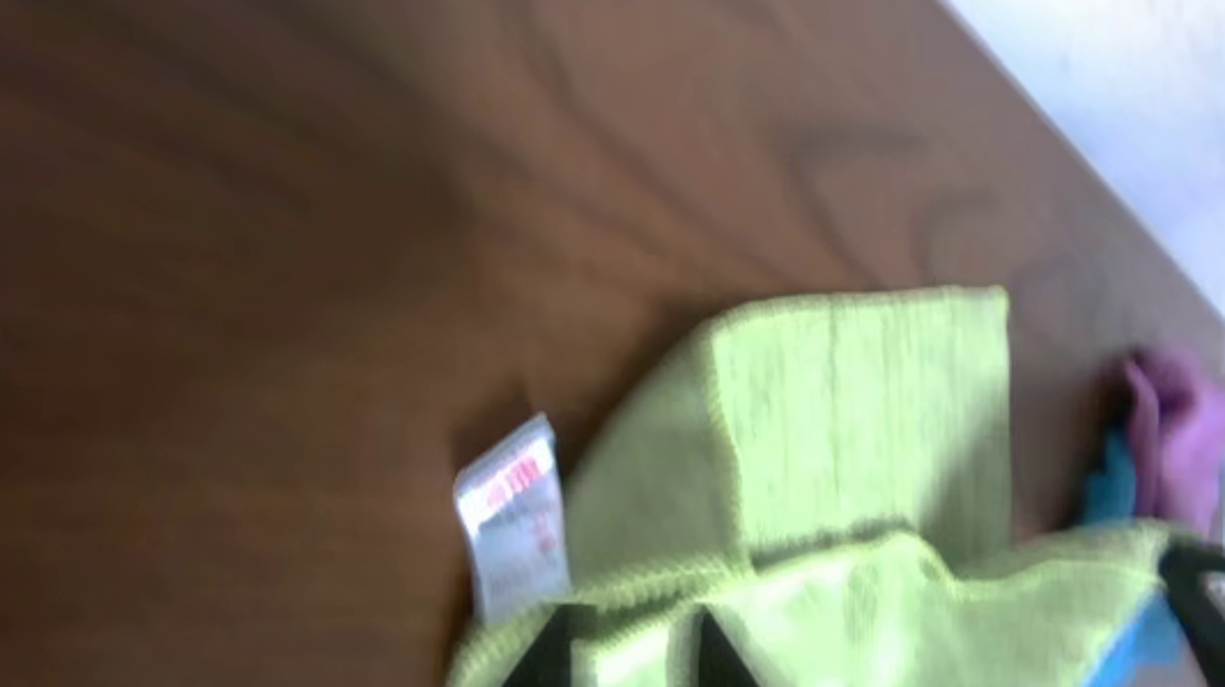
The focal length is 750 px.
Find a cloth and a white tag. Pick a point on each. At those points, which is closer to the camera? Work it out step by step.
Cloth: at (791, 481), depth ≈ 23.7 cm
White tag: at (511, 502), depth ≈ 16.3 cm
Compare the depths: 16.3 < 23.7
Closer to the camera: white tag
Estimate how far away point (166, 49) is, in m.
0.118
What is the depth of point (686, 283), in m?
0.205
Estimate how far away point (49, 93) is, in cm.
10.8
